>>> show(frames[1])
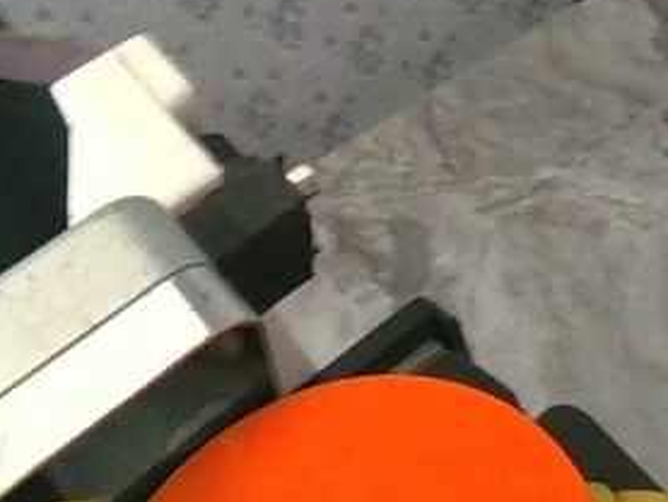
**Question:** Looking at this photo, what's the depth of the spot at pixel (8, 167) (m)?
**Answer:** 0.183 m

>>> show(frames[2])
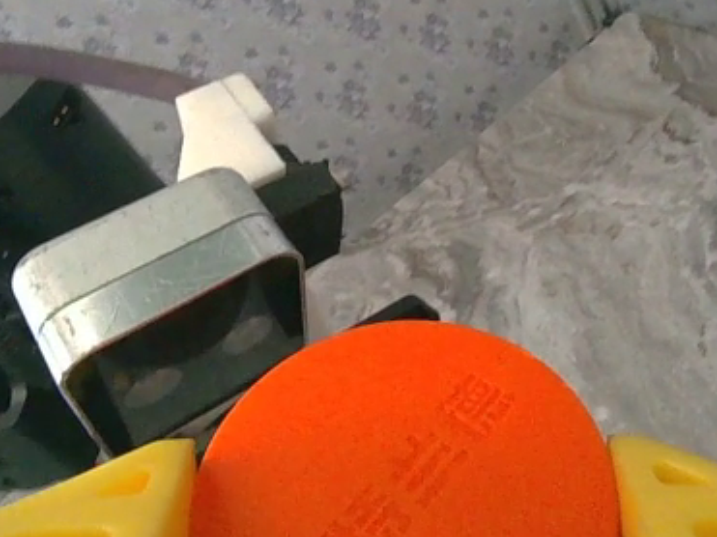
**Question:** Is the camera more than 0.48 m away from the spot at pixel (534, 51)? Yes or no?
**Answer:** yes

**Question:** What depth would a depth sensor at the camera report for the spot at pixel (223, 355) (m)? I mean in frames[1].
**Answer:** 0.113 m

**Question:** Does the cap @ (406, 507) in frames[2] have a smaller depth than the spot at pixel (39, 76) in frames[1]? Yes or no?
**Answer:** yes

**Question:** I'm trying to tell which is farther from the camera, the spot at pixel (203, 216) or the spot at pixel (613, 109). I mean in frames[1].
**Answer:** the spot at pixel (613, 109)

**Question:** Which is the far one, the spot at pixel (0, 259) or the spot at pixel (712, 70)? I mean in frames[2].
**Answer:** the spot at pixel (712, 70)

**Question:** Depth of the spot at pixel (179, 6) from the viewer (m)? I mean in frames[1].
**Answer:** 0.758 m

